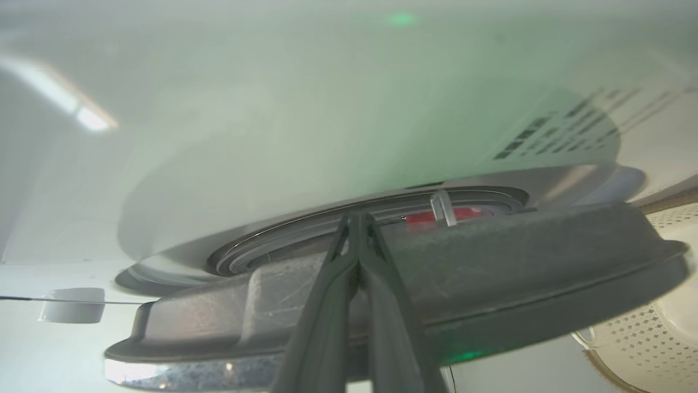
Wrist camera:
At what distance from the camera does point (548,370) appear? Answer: 22.9 inches
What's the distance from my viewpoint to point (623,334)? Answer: 14.7 inches
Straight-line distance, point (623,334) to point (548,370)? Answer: 10.8 inches
